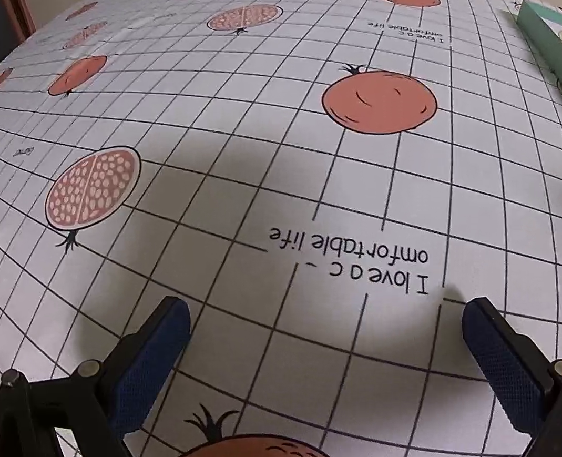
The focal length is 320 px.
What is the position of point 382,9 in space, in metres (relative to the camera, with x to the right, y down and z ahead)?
(0.092, -0.213, 0.249)

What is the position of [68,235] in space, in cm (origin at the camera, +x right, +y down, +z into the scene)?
(-11.7, 0.6, 14.9)

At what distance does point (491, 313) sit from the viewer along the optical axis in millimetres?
85

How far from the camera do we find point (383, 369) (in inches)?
4.01

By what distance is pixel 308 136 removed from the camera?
163mm

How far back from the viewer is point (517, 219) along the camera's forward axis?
123 millimetres

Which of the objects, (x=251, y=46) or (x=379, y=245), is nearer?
(x=379, y=245)

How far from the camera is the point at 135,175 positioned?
0.537ft

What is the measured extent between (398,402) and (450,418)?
0.069 ft

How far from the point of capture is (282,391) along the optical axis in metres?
0.103

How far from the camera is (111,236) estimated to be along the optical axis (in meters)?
0.145

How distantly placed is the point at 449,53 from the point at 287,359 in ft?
0.787

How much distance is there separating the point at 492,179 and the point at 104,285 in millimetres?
194

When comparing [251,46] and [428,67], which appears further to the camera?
[251,46]

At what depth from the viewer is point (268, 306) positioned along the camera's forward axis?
0.119 meters

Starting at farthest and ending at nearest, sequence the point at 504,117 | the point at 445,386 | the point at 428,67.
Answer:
the point at 428,67 → the point at 504,117 → the point at 445,386

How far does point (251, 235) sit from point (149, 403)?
7.9 centimetres

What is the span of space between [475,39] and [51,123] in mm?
377

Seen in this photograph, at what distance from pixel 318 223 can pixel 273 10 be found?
24.4 cm

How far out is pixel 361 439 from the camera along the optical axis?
90 millimetres

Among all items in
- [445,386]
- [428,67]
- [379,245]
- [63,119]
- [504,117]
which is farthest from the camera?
[63,119]

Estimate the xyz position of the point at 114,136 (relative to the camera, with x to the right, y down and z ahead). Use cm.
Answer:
(-11.1, -5.7, 18.6)

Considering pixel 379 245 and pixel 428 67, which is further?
pixel 428 67
